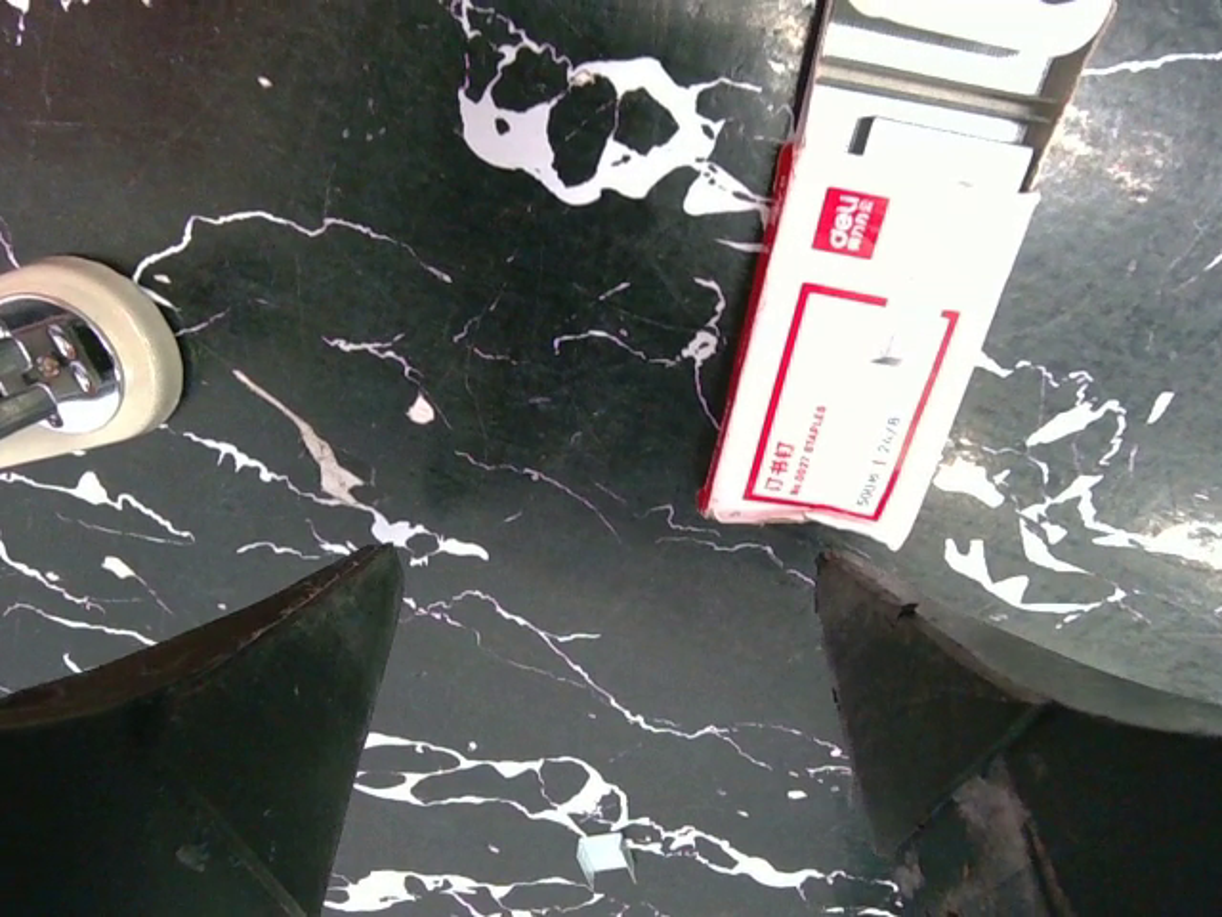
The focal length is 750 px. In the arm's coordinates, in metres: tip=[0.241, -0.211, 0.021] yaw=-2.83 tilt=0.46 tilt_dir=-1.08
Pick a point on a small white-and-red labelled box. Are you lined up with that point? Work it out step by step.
Small white-and-red labelled box: pixel (905, 172)
Where the gripper would land: (609, 533)
Error right in the image: about 0.046 m
Error up in the image: about 0.074 m
Image right, in the arm's axes = (cos(yaw), sin(yaw)) = (cos(-2.83), sin(-2.83)) = (-0.952, -0.307)
Image up, in the arm's axes = (-sin(yaw), cos(yaw)) = (0.307, -0.952)
Move = error right * image right + error up * image up = 0.046 * (-0.952, -0.307) + 0.074 * (0.307, -0.952) = (-0.021, -0.085) m
Goal = tip + move = (0.241, -0.211) + (-0.021, -0.085) = (0.220, -0.296) m
Distance to move = sqrt((-0.021)^2 + (-0.085)^2) = 0.088 m
Lined up (within 0.02 m)? 0.088 >= 0.02, so no
